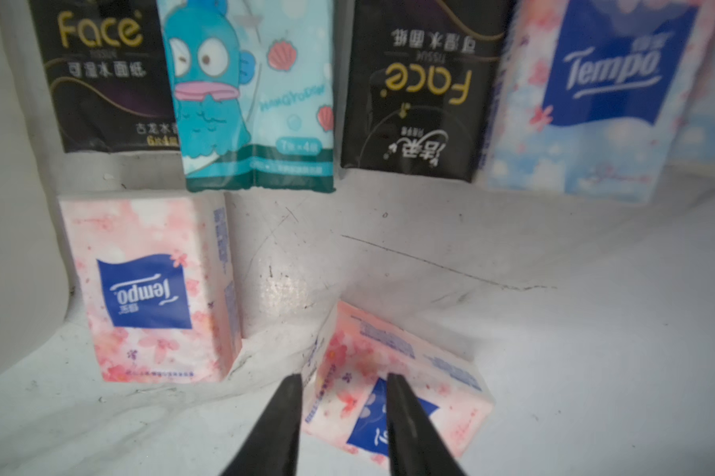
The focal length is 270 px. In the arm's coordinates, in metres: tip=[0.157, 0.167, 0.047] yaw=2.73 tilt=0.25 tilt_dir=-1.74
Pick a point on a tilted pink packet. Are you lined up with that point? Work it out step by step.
Tilted pink packet: pixel (427, 371)
Going straight down, the gripper lands at: (347, 377)
Error right in the picture: about 0.029 m
Error up in the picture: about 0.003 m
Picture right, in the arm's axes = (cos(yaw), sin(yaw)) = (cos(2.73), sin(2.73)) = (-0.916, 0.400)
Picture up, in the arm's axes = (-sin(yaw), cos(yaw)) = (-0.400, -0.916)
Move = error right * picture right + error up * picture up = 0.029 * (-0.916, 0.400) + 0.003 * (-0.400, -0.916) = (-0.028, 0.009) m
New position = tip + move = (0.157, 0.167) + (-0.028, 0.009) = (0.129, 0.176) m
Distance to move = sqrt((-0.028)^2 + 0.009^2) = 0.029 m
Lined up (within 0.02 m)? 0.029 >= 0.02, so no
